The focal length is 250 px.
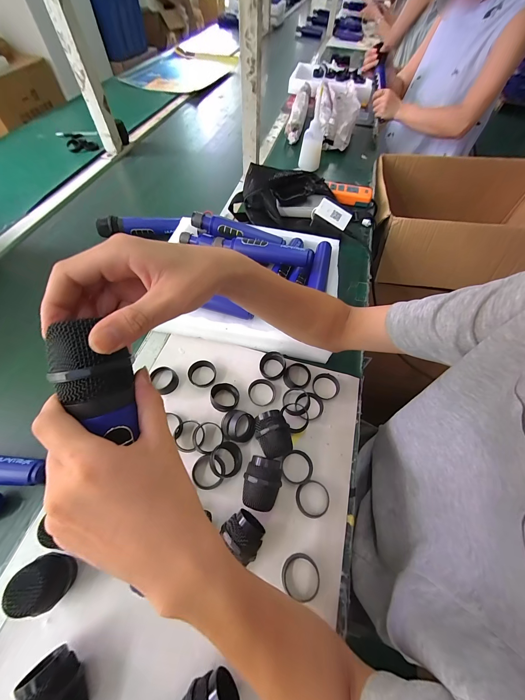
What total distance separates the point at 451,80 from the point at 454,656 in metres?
1.386

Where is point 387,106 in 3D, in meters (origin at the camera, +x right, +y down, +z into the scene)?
(0.436, -0.849, 0.888)

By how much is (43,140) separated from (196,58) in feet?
4.054

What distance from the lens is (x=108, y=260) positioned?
0.169 meters

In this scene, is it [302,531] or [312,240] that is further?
[312,240]

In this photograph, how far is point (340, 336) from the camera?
35.9 cm

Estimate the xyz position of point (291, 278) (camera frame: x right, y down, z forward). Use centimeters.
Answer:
(5.7, -13.8, 49.2)

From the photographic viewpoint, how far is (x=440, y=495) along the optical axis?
0.344 meters

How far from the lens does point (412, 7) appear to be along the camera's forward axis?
1633 mm

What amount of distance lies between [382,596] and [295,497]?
0.197m

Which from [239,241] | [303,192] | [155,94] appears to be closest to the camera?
[239,241]

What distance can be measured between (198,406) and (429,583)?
359mm

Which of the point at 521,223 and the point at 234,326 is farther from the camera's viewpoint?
the point at 521,223

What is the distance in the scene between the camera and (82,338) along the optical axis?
0.511 ft

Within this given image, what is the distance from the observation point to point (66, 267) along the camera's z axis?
0.167m

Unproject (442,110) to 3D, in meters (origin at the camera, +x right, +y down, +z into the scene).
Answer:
(0.590, -0.783, 0.835)

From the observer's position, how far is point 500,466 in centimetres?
26.0

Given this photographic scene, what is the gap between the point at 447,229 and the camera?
0.669 meters

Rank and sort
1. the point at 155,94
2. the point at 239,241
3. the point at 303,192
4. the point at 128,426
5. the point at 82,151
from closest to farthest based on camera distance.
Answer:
1. the point at 128,426
2. the point at 239,241
3. the point at 303,192
4. the point at 82,151
5. the point at 155,94

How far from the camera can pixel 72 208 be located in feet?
2.377

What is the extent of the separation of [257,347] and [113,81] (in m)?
1.641

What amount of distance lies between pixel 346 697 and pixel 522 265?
98.0 cm

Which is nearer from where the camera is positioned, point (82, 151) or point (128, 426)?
point (128, 426)
